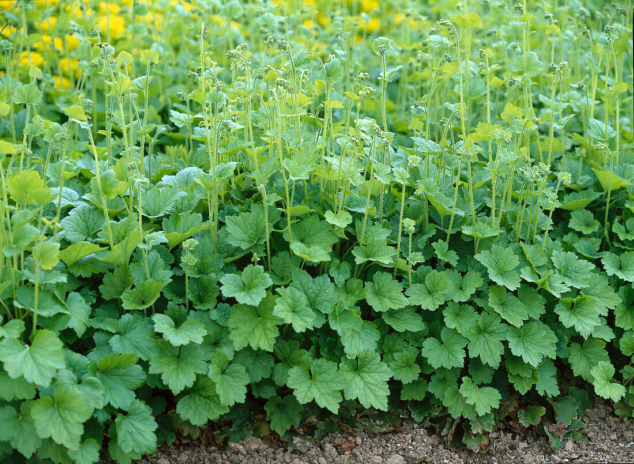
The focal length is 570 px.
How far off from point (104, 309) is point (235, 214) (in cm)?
64

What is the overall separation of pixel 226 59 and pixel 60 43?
1.79 m

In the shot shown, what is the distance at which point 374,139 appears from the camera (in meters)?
2.13

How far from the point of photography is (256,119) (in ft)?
8.79

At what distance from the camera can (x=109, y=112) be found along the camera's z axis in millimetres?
2516

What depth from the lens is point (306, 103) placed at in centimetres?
237

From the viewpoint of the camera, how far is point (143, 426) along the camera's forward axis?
6.19ft

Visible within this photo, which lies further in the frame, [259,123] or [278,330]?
[259,123]

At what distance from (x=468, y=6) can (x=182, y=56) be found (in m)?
2.30

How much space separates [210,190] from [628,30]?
2.68 meters

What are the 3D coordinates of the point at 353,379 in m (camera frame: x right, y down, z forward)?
(0.13, 0.55, 2.11)

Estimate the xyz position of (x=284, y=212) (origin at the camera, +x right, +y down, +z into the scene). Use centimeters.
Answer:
(-14, -8, 236)

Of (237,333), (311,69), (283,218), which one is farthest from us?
(311,69)

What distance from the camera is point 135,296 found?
207 cm

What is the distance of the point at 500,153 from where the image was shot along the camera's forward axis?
95.0 inches

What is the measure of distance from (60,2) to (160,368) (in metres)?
3.15

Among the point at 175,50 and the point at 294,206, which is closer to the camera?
the point at 294,206

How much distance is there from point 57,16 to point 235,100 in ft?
8.69

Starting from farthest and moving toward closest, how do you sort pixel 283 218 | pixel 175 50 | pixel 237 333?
pixel 175 50, pixel 283 218, pixel 237 333

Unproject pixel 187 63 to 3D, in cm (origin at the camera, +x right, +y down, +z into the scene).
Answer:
(-87, -113, 381)

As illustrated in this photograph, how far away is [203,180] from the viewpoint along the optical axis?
2.15 meters

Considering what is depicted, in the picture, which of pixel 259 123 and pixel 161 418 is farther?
pixel 259 123

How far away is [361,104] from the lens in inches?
114
